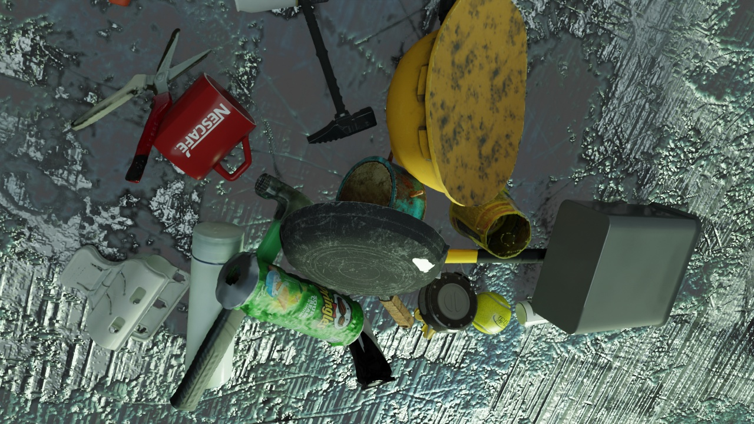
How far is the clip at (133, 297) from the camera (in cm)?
70.1
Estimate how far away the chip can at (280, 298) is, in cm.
70.5
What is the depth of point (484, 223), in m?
0.723
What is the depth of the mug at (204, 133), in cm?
65.9
